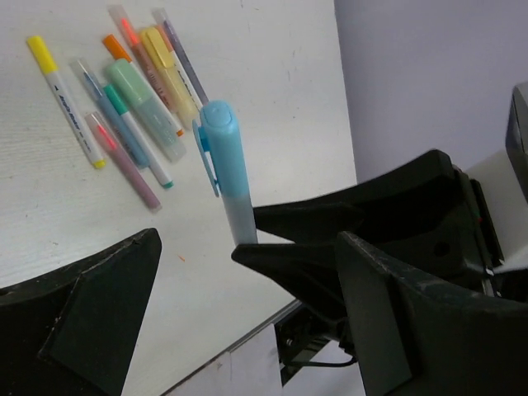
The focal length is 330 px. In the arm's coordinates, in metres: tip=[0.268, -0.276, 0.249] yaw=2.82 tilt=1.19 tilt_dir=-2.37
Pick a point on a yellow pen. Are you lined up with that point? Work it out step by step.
Yellow pen: pixel (151, 37)
Spot straight below the gripper: (70, 232)
Error right in the image ≈ 0.060 m
Error up in the image ≈ 0.209 m
Image right, in the arm's axes = (cos(yaw), sin(yaw)) = (cos(2.82), sin(2.82)) = (-0.949, 0.316)
Image up, in the arm's axes = (-sin(yaw), cos(yaw)) = (-0.316, -0.949)
Move = error right × image right + error up × image up = 0.060 × (-0.949, 0.316) + 0.209 × (-0.316, -0.949) = (-0.123, -0.179) m
New position = tip + move = (0.268, -0.276) + (-0.123, -0.179) = (0.145, -0.455) m
Length of the move = √((-0.123)² + (-0.179)²) = 0.217 m
Lined up (within 0.02 m)? 0.217 ≥ 0.02, so no
